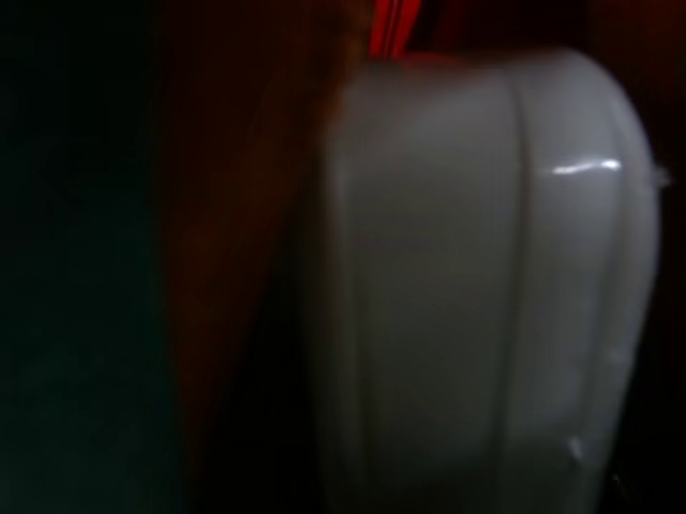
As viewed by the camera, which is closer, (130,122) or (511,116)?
(130,122)

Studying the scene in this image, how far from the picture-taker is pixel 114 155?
2.64 inches

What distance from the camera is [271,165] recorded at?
0.072m

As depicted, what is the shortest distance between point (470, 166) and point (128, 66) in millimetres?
68

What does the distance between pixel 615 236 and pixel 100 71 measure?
3.96 inches

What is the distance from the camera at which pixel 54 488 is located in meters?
0.065

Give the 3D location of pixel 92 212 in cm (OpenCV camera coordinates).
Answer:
(-3.8, -0.7, 6.4)

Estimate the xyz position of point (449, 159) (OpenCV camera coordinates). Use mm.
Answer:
(23, -22, 92)

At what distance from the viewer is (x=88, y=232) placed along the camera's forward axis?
6.4cm

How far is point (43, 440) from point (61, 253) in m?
0.029

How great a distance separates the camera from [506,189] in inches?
3.60

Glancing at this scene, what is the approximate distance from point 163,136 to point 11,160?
22mm

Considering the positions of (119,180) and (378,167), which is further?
(378,167)

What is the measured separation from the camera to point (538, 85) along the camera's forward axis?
0.258 ft

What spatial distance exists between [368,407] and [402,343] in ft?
0.043

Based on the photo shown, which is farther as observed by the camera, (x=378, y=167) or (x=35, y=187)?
(x=378, y=167)

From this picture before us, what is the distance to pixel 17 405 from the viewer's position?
60mm

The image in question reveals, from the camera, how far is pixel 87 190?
6.4 cm

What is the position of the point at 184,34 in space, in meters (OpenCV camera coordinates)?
(-0.019, -0.028, 0.051)

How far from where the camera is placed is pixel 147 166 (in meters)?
0.070
